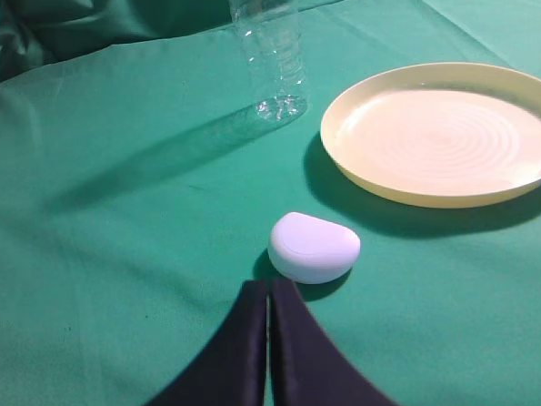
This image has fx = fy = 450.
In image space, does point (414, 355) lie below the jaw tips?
Yes
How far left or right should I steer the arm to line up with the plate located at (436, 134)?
Right by 13.9 centimetres
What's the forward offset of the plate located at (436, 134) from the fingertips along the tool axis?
Approximately 26.1 centimetres
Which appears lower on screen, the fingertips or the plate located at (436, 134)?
The fingertips
